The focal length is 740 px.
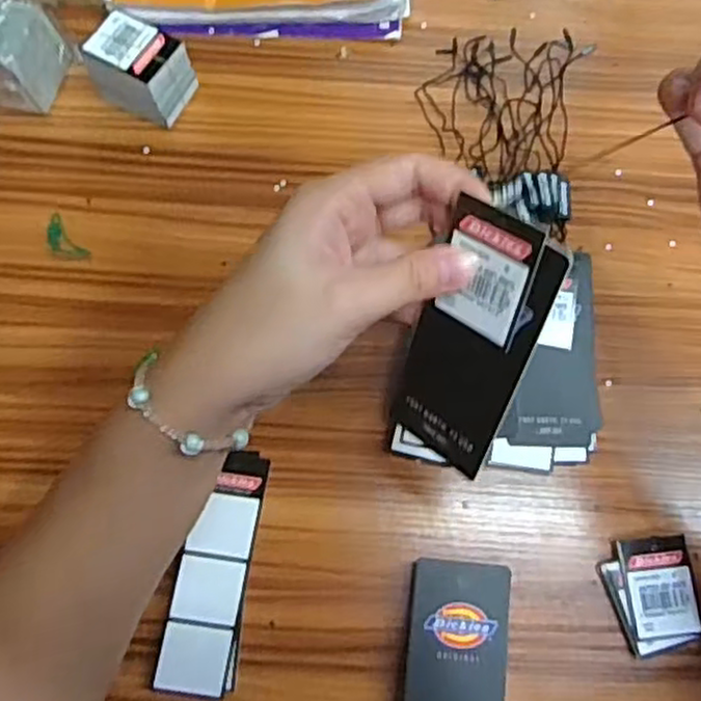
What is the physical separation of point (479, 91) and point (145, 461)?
1.122ft

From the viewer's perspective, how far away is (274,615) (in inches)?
16.02

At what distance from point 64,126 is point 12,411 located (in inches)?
7.66

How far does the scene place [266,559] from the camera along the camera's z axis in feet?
1.35

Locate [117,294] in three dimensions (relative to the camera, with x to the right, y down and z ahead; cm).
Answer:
(-13.9, -3.5, 45.9)

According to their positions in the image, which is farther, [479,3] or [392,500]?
[479,3]

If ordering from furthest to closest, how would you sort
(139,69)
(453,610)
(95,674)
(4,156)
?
(4,156) → (139,69) → (453,610) → (95,674)

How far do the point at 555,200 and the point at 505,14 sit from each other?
154 mm

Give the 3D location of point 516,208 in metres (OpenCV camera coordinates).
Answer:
(0.106, -0.091, 0.457)

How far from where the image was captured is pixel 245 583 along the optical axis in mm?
403

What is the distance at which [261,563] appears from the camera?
410 mm

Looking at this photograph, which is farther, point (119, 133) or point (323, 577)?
point (119, 133)

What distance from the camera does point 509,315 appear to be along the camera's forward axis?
26.6 centimetres

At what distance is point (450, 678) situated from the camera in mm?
377

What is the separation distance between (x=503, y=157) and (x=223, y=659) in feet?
1.11

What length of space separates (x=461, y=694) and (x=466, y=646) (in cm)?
2.2

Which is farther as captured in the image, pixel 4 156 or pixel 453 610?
pixel 4 156

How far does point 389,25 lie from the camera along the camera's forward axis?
502 mm

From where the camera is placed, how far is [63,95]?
50.4cm

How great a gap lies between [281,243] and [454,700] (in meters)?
0.25

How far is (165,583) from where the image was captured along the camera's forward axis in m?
0.40

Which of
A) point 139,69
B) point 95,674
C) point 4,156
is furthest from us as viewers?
point 4,156

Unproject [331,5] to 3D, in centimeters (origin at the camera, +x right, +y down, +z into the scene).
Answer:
(-1.2, -23.7, 49.4)
